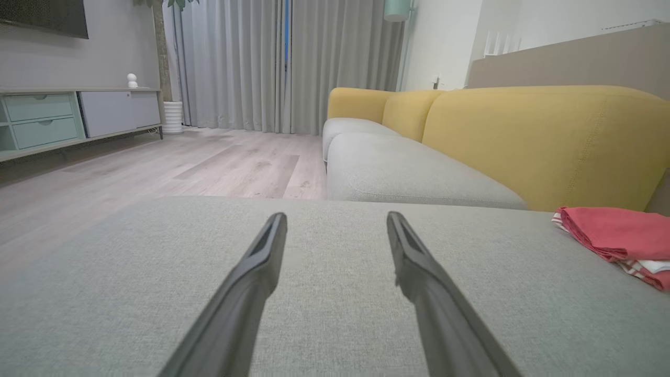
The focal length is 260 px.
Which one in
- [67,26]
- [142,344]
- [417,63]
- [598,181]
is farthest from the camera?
[417,63]

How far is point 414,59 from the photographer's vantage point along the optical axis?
282.2 centimetres

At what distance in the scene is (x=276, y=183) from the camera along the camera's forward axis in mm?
1658

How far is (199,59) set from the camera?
3306mm

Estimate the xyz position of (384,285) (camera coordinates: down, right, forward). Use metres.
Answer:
(0.092, 0.053, 0.272)

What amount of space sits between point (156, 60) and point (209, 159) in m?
1.70

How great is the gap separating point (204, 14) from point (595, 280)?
421.1cm

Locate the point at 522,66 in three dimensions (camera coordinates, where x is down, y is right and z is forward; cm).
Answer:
(-67.2, 94.1, 124.8)

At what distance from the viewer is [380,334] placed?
22.1cm

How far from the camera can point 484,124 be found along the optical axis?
1036 millimetres

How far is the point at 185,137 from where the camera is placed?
2.80m

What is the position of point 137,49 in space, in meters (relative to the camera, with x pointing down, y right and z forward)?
(-1.554, -2.044, 2.542)

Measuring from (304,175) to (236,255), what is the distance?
157.6 cm

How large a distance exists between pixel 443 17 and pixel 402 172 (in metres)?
2.15

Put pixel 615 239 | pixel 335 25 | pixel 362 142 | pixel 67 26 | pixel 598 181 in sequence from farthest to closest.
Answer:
pixel 335 25, pixel 67 26, pixel 362 142, pixel 598 181, pixel 615 239

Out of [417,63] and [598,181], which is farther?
[417,63]

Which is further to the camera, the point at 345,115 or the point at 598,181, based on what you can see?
the point at 345,115

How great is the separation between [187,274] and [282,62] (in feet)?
12.04

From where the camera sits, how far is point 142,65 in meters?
2.62

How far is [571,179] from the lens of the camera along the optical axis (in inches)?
26.28

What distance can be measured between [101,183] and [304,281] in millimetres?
1772

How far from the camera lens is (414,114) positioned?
1.82 m

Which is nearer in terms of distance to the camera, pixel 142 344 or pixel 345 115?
pixel 142 344
